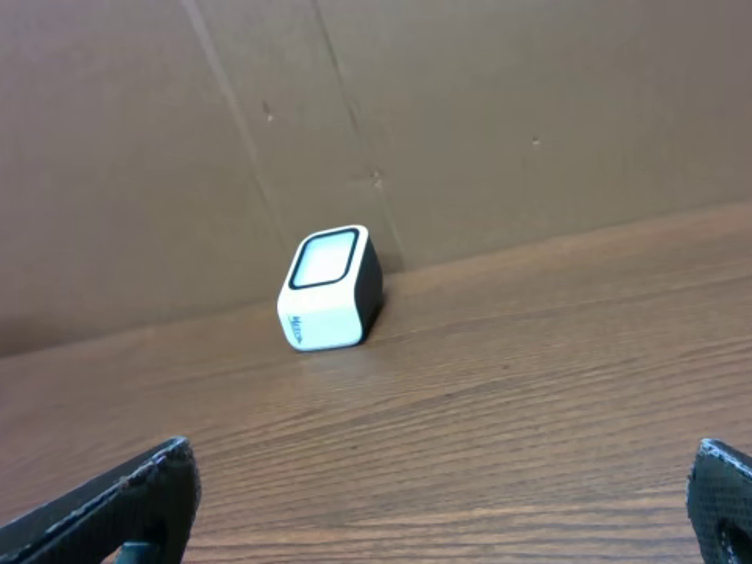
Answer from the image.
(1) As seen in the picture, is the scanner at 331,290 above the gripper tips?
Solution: Yes
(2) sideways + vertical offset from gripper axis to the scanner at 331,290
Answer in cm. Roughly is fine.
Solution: Left: 11 centimetres; down: 15 centimetres
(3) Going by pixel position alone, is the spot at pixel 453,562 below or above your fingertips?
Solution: Below
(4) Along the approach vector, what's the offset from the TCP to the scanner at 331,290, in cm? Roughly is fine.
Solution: 39 centimetres
